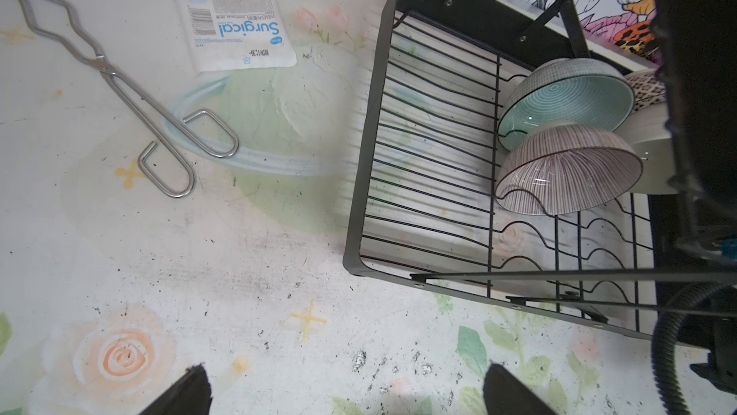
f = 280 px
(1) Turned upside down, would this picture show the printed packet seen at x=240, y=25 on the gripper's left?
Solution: no
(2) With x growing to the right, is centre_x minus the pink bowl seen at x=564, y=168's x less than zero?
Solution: yes
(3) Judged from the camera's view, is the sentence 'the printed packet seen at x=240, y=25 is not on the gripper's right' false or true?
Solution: true
